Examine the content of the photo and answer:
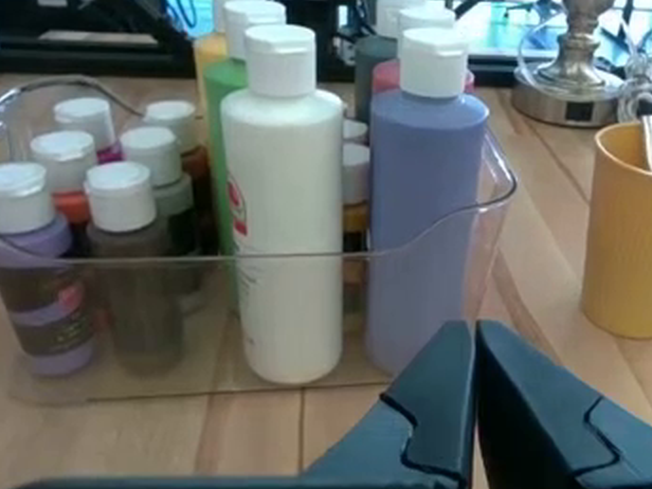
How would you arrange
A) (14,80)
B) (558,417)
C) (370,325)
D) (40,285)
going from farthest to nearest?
(14,80) > (370,325) > (40,285) > (558,417)

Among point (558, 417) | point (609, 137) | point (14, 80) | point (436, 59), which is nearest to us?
point (558, 417)

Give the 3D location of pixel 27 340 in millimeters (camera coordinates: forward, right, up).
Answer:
(284, -125, -41)

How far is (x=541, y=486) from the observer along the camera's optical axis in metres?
0.07

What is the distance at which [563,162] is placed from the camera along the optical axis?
54.2 centimetres

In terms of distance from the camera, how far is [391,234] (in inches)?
10.52

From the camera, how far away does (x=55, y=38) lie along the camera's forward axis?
77.8 cm

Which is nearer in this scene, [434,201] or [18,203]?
[434,201]

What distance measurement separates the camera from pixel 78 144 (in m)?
0.31

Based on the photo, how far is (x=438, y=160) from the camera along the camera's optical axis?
24.2 cm

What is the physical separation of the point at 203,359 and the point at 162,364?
18 millimetres

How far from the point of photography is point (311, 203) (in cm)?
25.6

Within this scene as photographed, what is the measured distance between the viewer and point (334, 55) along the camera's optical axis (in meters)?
0.71

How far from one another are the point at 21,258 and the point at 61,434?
8.9cm

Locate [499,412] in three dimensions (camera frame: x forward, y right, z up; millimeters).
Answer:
(83, 24, -23)

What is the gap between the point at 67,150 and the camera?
0.31m

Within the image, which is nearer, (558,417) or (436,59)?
(558,417)

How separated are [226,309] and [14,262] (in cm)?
8.2

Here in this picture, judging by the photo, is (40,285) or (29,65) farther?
(29,65)

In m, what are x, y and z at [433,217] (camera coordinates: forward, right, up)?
(0.255, 0.046, 0.012)

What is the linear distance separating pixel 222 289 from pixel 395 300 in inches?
2.94

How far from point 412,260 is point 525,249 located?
0.19m

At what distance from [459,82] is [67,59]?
61.1 cm
